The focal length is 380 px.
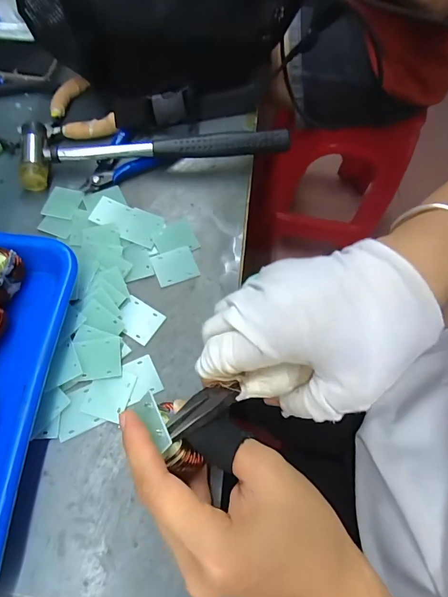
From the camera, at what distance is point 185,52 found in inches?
15.64

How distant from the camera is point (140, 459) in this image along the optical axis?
183 millimetres

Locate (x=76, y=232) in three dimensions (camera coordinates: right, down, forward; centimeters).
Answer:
(-13.0, -5.8, 31.7)

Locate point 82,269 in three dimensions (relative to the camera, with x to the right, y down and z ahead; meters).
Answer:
(-0.117, -0.023, 0.298)

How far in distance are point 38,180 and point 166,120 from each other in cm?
14.5

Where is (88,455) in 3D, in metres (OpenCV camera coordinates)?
(-0.090, 0.103, 0.242)

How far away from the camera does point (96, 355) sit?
0.27 metres

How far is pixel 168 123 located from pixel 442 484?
15.71 inches

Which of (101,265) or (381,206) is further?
(381,206)

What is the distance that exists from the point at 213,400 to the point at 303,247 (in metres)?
1.08

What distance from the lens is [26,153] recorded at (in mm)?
327

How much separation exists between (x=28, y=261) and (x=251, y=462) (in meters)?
0.21

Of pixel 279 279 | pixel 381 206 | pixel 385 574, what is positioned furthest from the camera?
pixel 381 206

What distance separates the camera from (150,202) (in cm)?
34.4

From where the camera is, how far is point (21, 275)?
0.897ft

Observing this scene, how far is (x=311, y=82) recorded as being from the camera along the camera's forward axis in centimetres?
81.1

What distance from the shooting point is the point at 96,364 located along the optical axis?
26.3 cm

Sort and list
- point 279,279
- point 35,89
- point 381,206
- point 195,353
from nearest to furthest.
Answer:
point 279,279 → point 195,353 → point 35,89 → point 381,206

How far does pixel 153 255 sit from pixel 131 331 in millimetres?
70

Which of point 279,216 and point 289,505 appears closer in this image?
point 289,505

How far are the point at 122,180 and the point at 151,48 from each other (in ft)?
0.52

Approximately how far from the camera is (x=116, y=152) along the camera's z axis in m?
0.34

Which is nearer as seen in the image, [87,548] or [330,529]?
[330,529]
